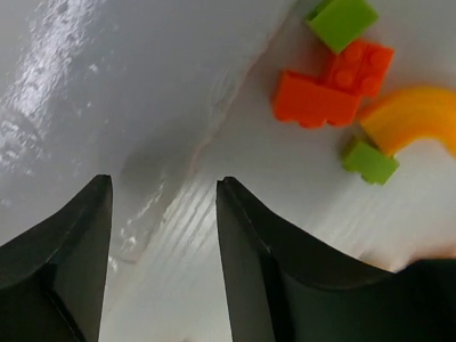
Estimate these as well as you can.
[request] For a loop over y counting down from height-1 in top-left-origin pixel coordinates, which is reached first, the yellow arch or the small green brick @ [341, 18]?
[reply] the yellow arch
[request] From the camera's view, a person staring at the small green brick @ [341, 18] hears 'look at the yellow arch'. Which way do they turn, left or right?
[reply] right
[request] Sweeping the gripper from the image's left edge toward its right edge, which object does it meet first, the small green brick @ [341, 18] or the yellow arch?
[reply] the small green brick
